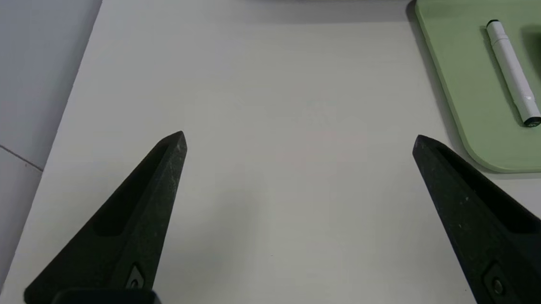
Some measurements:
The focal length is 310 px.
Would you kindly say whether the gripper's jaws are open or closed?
They are open
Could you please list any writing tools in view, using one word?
Pen
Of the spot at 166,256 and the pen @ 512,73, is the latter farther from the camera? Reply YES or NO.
YES
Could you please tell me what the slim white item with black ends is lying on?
On the green tray
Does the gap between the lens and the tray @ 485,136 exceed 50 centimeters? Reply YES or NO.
NO
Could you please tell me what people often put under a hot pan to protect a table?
A trivet or heat-resistant mat
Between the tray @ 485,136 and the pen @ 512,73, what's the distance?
About 8.9 centimeters, straight-line.
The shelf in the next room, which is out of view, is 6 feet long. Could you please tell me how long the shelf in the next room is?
The shelf in the next room is 6 feet long.
